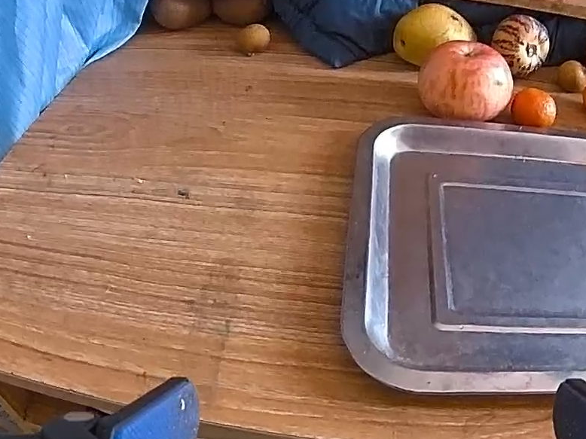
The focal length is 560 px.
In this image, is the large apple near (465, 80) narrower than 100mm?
yes
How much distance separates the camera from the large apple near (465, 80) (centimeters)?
36
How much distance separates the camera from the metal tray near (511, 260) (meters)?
0.31
